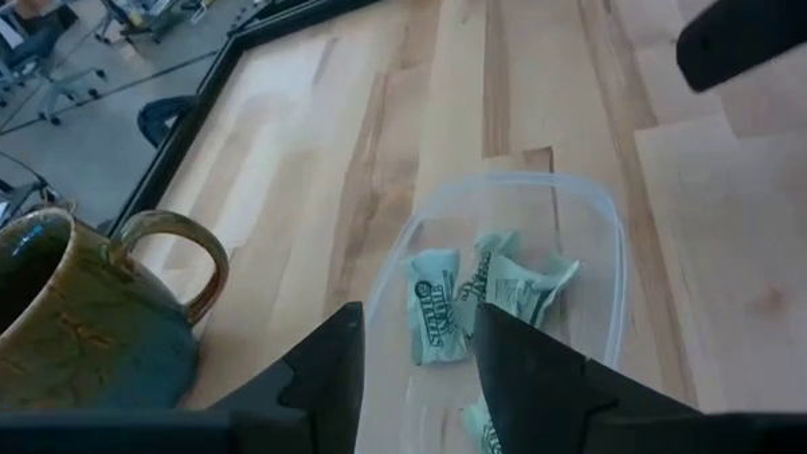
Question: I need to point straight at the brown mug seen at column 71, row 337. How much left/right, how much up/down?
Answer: 15.0 centimetres to the left, then 5.0 centimetres down

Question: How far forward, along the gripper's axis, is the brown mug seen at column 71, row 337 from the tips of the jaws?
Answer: 7.2 centimetres

